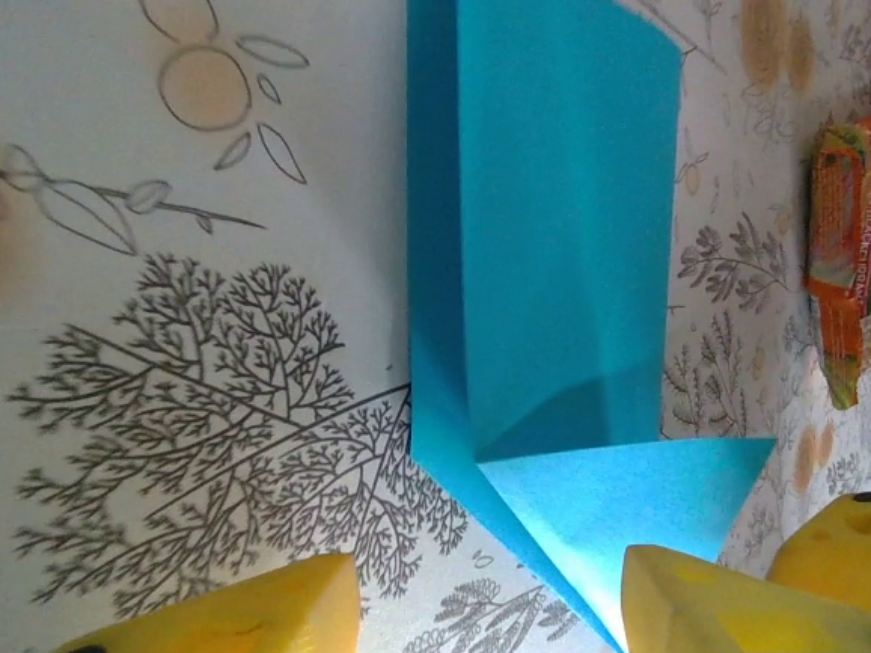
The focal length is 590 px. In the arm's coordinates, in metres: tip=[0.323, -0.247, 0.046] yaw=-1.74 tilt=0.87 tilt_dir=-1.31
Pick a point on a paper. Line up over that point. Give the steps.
Paper: pixel (543, 106)
Going straight down, the gripper lands at: (378, 528)
Gap right in the picture: about 0.040 m
Gap up in the picture: about 0.084 m
Picture right, in the arm's axes = (cos(yaw), sin(yaw)) = (cos(-1.74), sin(-1.74)) = (-0.168, -0.986)
Picture up, in the arm's axes = (-sin(yaw), cos(yaw)) = (0.986, -0.168)
Move = gap right * picture right + gap up * picture up = 0.040 * (-0.168, -0.986) + 0.084 * (0.986, -0.168) = (0.076, -0.054) m
Target = tip + move = (0.323, -0.247) + (0.076, -0.054) = (0.399, -0.301) m
Distance to move = sqrt(0.076^2 + (-0.054)^2) = 0.093 m
Lined up before the move (within 0.02 m)? 0.093 >= 0.02, so no
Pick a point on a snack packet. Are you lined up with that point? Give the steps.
Snack packet: pixel (868, 162)
Going straight down, the gripper lands at: (378, 528)
Gap right in the picture: about 0.243 m
Gap up in the picture: about 0.097 m
Picture right, in the arm's axes = (cos(yaw), sin(yaw)) = (cos(-1.74), sin(-1.74)) = (-0.168, -0.986)
Picture up, in the arm's axes = (-sin(yaw), cos(yaw)) = (0.986, -0.168)
Move = gap right * picture right + gap up * picture up = 0.243 * (-0.168, -0.986) + 0.097 * (0.986, -0.168) = (0.055, -0.256) m
Target = tip + move = (0.323, -0.247) + (0.055, -0.256) = (0.378, -0.503) m
Distance to move = sqrt(0.055^2 + (-0.256)^2) = 0.262 m
Lined up (within 0.02 m)? 0.262 >= 0.02, so no
